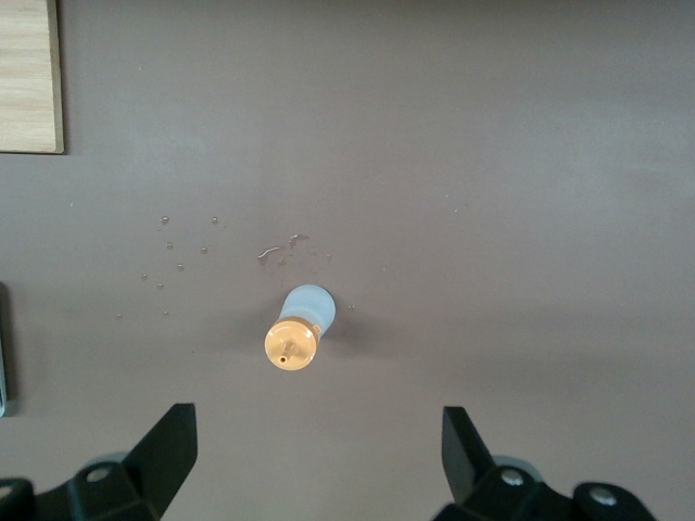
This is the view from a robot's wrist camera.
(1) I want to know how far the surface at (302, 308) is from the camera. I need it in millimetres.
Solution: Roughly 482mm.
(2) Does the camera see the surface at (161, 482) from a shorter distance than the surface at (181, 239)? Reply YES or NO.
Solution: YES
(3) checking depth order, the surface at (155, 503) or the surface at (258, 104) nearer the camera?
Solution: The nearer one is the surface at (155, 503).
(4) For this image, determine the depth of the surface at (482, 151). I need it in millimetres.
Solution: Approximately 548mm.
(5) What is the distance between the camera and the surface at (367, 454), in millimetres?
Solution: It's roughly 609mm from the lens.
